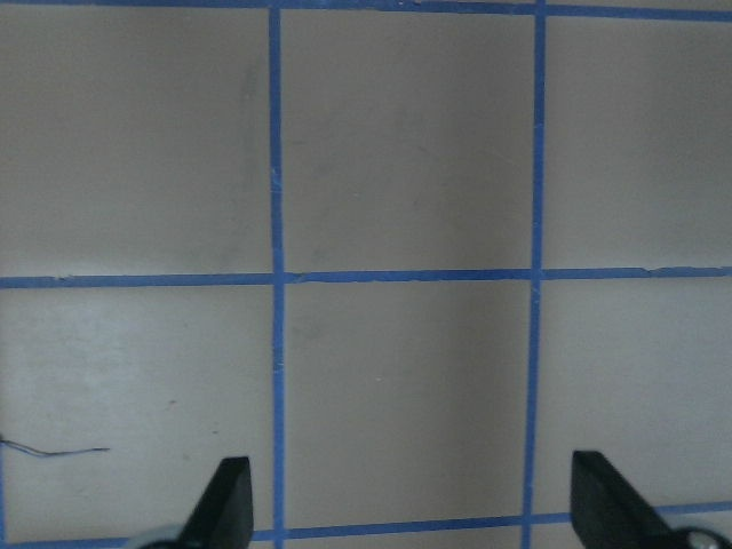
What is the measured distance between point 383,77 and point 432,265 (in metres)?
0.17

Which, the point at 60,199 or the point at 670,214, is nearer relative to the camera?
the point at 60,199

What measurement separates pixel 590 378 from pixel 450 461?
15.9 cm

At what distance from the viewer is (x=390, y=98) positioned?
0.47 meters

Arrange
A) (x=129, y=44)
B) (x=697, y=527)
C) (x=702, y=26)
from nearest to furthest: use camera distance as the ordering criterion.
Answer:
(x=129, y=44)
(x=702, y=26)
(x=697, y=527)

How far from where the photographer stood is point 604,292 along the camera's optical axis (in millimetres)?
508

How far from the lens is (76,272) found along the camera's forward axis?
0.46 meters

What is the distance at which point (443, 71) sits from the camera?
18.61 inches

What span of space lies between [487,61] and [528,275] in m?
0.20

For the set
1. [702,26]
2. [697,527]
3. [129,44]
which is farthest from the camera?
[697,527]

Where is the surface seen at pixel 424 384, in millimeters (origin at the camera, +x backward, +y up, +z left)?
(-501, -103, -54)

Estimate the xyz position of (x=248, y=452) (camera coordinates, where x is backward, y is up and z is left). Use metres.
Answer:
(-0.493, -0.163, 0.110)

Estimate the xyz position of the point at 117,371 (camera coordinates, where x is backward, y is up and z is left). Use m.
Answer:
(-0.474, -0.085, 0.223)

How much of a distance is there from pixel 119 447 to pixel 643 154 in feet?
1.81

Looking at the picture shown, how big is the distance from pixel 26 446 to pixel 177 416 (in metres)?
0.14

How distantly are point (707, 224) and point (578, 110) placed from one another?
0.17 m

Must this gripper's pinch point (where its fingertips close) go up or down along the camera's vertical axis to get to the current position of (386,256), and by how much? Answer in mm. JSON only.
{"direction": "up", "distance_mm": 76}

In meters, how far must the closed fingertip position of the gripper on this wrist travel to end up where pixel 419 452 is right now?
0.37

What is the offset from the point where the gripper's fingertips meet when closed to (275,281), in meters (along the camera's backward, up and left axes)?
(-0.318, 0.053, 0.095)

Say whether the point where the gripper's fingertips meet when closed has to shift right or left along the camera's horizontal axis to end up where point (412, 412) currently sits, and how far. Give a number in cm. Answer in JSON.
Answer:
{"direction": "right", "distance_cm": 3.0}

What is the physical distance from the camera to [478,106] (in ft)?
1.57

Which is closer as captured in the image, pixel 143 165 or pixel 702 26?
pixel 143 165

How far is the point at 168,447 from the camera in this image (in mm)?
485

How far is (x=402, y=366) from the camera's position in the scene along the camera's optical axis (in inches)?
19.59

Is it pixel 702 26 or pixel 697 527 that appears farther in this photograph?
pixel 697 527

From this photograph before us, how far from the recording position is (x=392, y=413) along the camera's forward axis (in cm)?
50.2

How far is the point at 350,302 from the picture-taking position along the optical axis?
0.49 meters
